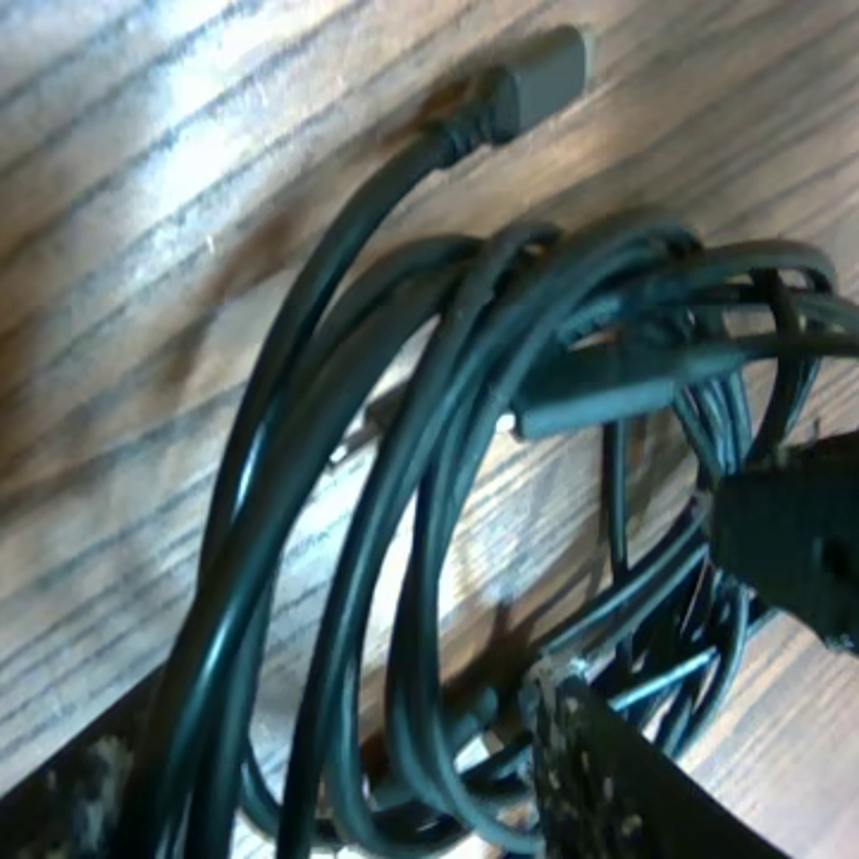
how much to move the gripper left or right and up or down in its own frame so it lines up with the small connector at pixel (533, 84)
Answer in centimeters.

Right: 2.4 cm; up: 6.8 cm.

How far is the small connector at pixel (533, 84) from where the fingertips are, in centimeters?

9.2 cm.

